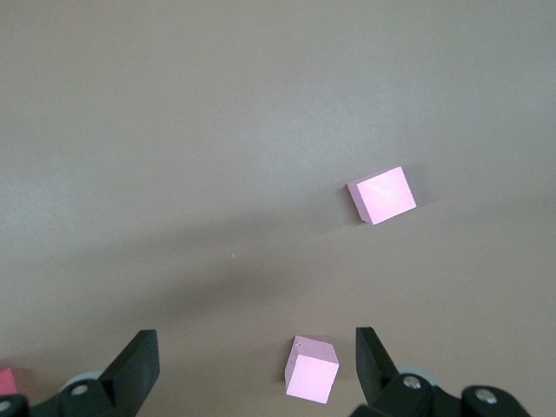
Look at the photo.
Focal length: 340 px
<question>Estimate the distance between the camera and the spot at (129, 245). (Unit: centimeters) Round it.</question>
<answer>Roughly 50 cm.</answer>
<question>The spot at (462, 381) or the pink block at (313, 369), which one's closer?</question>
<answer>The pink block at (313, 369).</answer>
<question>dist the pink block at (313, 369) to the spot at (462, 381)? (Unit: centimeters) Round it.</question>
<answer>Roughly 26 cm.</answer>
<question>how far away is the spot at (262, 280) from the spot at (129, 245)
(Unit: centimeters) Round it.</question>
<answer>Roughly 21 cm.</answer>
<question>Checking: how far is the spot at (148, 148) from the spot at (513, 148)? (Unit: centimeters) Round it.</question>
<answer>Roughly 54 cm.</answer>
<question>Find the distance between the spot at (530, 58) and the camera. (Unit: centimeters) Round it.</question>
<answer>Roughly 48 cm.</answer>
